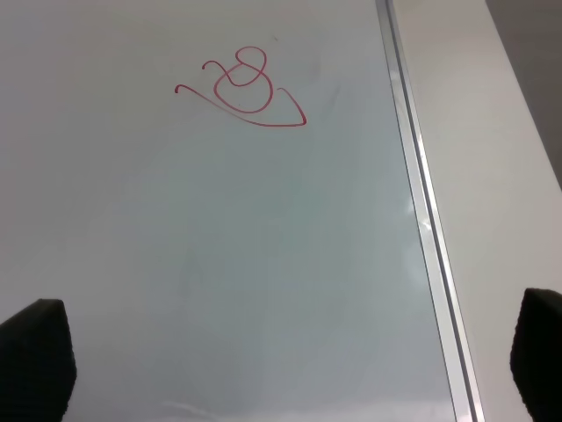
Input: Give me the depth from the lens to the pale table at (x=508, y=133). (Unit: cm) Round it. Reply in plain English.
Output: From where the picture was taken, the pale table at (x=508, y=133) is about 56 cm away.
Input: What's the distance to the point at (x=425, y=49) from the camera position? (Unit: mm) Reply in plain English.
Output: In camera coordinates, the point at (x=425, y=49) has a depth of 645 mm.
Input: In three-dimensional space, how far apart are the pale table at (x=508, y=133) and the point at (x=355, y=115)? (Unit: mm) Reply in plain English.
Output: The direct distance between the pale table at (x=508, y=133) and the point at (x=355, y=115) works out to 158 mm.
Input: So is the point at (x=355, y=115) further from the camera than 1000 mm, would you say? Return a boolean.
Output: false
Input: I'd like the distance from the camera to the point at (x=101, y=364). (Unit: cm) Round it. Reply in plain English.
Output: The depth of the point at (x=101, y=364) is 40 cm.
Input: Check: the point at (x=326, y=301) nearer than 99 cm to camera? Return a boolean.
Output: true
